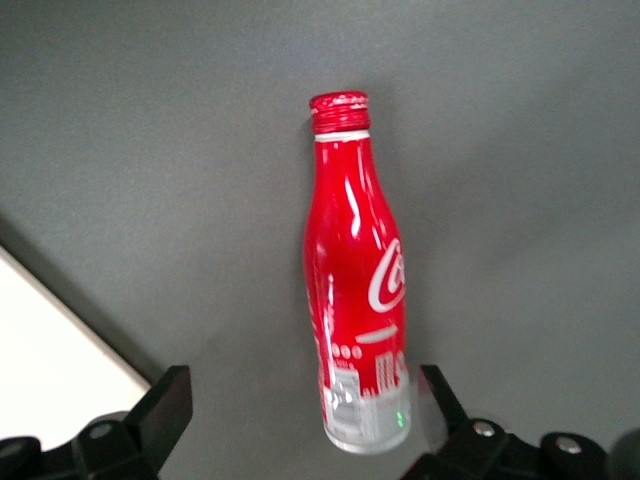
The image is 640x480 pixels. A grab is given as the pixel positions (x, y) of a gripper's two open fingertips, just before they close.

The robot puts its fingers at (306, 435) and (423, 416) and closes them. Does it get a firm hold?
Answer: No

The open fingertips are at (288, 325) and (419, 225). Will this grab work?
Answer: Yes

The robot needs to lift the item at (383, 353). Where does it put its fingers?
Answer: [[285, 279], [416, 264]]

